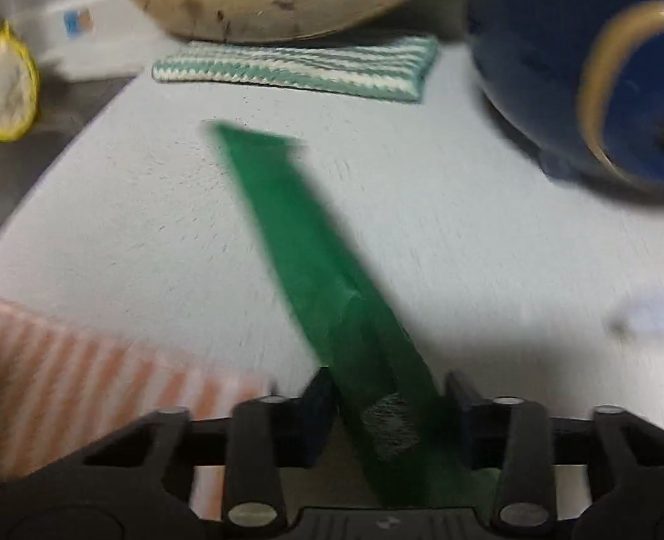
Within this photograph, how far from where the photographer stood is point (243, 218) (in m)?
0.252

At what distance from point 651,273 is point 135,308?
27.6 cm

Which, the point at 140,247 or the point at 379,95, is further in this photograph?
the point at 379,95

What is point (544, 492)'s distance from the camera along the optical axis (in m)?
0.057

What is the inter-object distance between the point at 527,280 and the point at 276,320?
4.86 inches

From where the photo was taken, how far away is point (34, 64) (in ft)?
1.244

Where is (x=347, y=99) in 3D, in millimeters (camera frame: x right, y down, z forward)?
(9, -125, 322)

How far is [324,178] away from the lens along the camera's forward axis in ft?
0.882

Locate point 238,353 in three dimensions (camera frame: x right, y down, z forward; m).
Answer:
(-0.042, 0.037, 0.198)

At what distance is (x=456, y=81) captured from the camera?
1.106 ft

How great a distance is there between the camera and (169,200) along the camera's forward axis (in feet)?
0.871

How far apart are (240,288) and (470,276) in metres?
0.112

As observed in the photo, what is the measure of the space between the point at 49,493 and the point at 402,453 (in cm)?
8.8

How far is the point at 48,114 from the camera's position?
0.404m

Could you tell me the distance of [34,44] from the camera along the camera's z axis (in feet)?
1.614

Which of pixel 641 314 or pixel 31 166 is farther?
pixel 31 166

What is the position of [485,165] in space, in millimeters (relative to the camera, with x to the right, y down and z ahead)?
(94, -66, 270)

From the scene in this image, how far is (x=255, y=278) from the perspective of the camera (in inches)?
8.84

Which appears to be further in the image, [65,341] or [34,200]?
[34,200]

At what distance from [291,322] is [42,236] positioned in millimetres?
183

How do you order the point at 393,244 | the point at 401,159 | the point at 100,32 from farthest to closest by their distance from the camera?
the point at 100,32 → the point at 401,159 → the point at 393,244

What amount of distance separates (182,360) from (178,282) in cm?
4.6

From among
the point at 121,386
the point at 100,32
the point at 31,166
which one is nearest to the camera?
the point at 121,386
